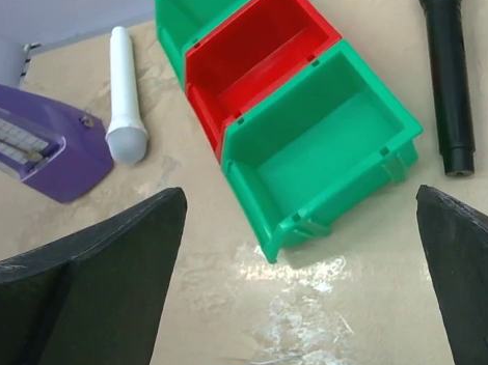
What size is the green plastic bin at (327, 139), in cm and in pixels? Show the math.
Real size ≈ 17.6 cm
Edges: (243, 207), (391, 94)
Size in pixels = √((391 - 243)² + (207 - 94)²) = 186 px
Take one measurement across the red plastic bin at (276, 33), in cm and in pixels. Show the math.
Real size ≈ 17.4 cm
Edges: (196, 113), (308, 0)
Size in pixels = √((308 - 196)² + (113 - 0)²) = 159 px
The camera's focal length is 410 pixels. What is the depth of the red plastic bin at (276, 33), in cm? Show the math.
Distance = focal length × real size / size in pixels = 410 × 17.4 / 159 = 44.9 cm
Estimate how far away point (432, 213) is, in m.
0.132
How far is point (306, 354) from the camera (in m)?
0.366
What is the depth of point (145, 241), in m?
0.114
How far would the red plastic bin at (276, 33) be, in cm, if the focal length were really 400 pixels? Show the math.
Distance = focal length × real size / size in pixels = 400 × 17.4 / 159 = 43.8 cm
